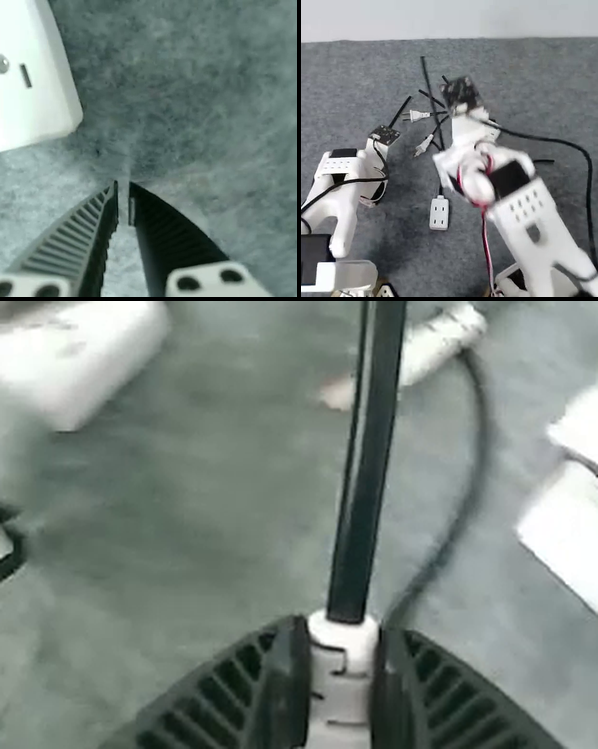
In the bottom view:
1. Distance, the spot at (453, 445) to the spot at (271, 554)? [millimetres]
64
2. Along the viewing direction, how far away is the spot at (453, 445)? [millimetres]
259
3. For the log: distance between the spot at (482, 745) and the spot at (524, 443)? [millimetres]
169
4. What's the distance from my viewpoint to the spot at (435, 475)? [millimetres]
258
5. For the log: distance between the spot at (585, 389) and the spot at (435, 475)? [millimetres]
53
